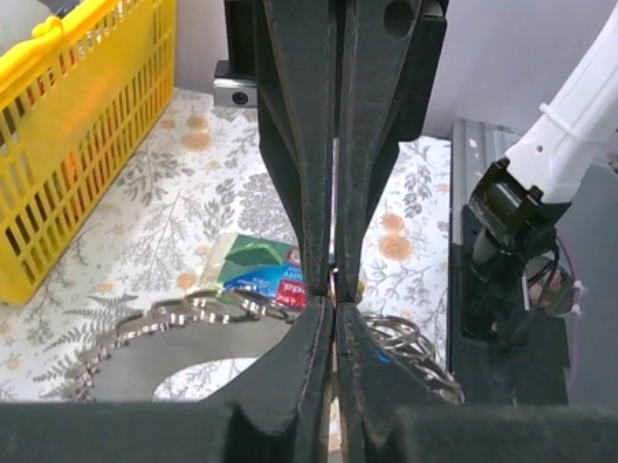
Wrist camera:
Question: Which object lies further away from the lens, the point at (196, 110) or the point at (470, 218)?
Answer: the point at (196, 110)

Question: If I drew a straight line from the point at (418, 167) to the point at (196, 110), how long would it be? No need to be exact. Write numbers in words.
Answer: thirty-two centimetres

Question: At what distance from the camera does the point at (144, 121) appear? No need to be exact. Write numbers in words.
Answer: seventy centimetres

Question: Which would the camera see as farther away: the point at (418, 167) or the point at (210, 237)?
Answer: the point at (418, 167)

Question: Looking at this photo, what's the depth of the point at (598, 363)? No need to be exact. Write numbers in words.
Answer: fifty-four centimetres

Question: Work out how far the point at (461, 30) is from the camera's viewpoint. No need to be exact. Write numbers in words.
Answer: seventy-two centimetres

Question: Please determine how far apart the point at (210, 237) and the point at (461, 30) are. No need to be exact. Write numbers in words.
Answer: forty-three centimetres

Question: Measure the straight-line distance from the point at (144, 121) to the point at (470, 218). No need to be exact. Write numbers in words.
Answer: forty-three centimetres

